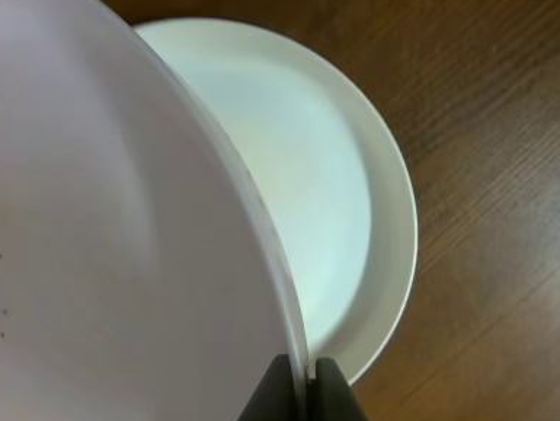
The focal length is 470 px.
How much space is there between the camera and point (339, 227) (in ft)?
0.74

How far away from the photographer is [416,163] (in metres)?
0.22

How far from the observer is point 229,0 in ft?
0.71

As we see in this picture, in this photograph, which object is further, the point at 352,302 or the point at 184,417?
the point at 352,302

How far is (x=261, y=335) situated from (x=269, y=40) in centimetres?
14.2

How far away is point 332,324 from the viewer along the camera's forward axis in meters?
0.23

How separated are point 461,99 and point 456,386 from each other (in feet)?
0.47

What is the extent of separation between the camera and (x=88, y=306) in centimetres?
12.9

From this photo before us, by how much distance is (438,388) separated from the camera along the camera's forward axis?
0.24m

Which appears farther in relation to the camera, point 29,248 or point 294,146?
point 294,146

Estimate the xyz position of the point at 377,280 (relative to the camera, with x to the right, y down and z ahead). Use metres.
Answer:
(0.048, 0.034, 0.228)

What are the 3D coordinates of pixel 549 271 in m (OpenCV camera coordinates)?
(0.132, 0.030, 0.225)

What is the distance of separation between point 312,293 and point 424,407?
0.09m

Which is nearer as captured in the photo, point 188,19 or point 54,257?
point 54,257

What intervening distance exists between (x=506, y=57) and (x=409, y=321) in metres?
0.13

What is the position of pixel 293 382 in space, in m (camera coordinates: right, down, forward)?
(0.002, 0.029, 0.081)

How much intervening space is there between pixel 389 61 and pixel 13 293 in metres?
0.17

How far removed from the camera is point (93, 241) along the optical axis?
4.78 inches

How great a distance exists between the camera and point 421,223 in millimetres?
225

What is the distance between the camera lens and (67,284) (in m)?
0.13

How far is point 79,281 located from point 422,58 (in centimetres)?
17.1
